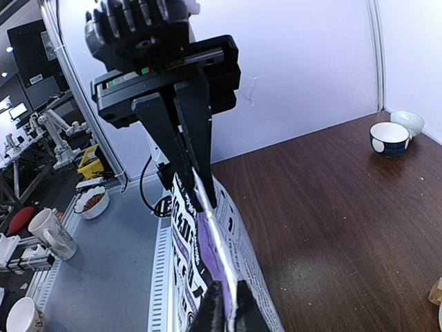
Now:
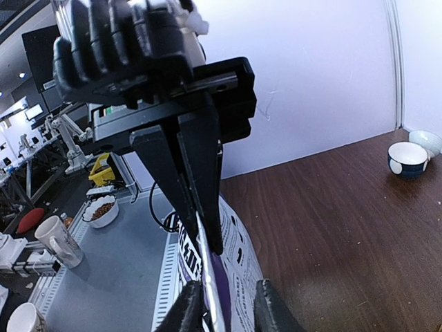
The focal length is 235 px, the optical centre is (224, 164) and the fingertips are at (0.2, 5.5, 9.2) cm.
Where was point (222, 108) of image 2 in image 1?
[211, 78]
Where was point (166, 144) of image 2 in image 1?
[164, 108]
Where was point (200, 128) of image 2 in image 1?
[194, 94]
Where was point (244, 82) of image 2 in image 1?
[229, 56]
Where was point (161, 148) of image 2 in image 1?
[160, 112]
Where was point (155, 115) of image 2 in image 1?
[154, 84]
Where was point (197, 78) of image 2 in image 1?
[189, 53]
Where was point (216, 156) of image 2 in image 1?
[207, 120]
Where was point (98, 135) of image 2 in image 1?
[102, 104]
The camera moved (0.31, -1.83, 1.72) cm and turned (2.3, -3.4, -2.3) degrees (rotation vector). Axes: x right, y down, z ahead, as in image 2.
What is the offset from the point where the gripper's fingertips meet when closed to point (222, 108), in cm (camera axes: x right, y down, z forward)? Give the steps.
Match in image 1: (211, 78)
Lens distortion: too large to triangulate
Depth by eye ≈ 15.4 cm
Right of the camera = (x - centre x) * depth / focal length = (222 - 224) * 15.4 / 235 = -0.1 cm
Down from the camera = (y - centre y) * depth / focal length = (108 - 164) * 15.4 / 235 = -3.7 cm
Offset = (right, down, depth) - fingertips = (-0.1, -3.7, 15.4) - (0.2, 5.5, 9.2) = (-0.3, -9.2, 6.2) cm
Is that point where the fingertips would close? no
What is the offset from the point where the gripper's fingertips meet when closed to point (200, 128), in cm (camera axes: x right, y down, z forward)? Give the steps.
Match in image 1: (194, 94)
Lens distortion: too large to triangulate
Depth by eye ≈ 11.8 cm
Right of the camera = (x - centre x) * depth / focal length = (200 - 224) * 11.8 / 235 = -1.2 cm
Down from the camera = (y - centre y) * depth / focal length = (128 - 164) * 11.8 / 235 = -1.8 cm
Offset = (right, down, depth) - fingertips = (-1.2, -1.8, 11.8) - (0.2, 5.5, 9.2) = (-1.4, -7.3, 2.6) cm
Is that point where the fingertips would close? no
